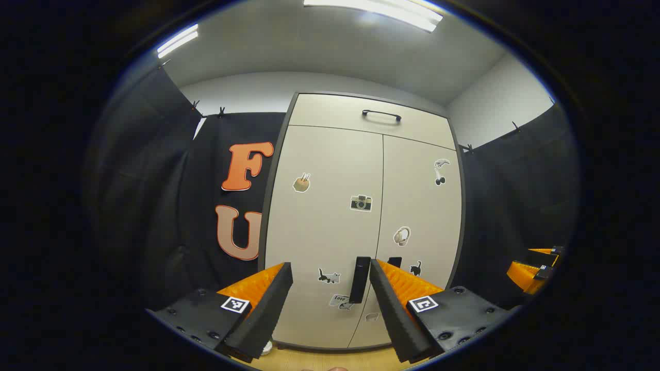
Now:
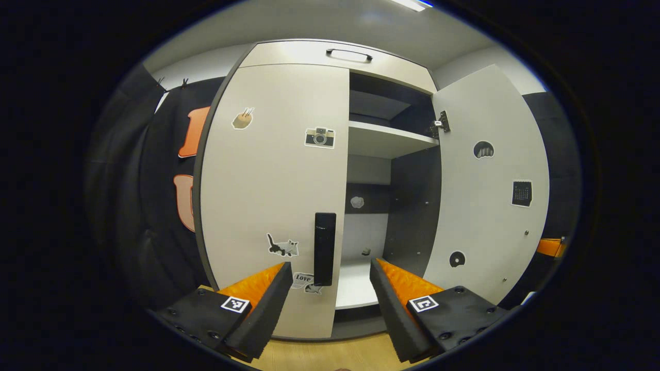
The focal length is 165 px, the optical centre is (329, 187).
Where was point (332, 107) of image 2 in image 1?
[369, 175]
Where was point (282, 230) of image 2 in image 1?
[331, 266]
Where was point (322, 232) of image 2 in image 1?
[360, 268]
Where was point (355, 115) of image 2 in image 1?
hidden
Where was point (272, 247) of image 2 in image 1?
[321, 277]
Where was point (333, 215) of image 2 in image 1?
[368, 258]
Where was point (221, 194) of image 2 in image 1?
[285, 239]
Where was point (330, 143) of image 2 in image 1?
[368, 207]
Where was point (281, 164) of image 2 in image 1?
[333, 222]
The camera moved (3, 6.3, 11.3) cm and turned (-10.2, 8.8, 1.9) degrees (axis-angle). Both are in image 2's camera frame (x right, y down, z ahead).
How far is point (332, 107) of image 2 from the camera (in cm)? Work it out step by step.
Same point in image 1: (369, 175)
Lens distortion: too large to triangulate
Depth by eye ≈ 25.9 cm
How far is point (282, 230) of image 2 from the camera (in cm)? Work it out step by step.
Same point in image 1: (331, 266)
Lens distortion: too large to triangulate
Depth by eye ≈ 24.7 cm
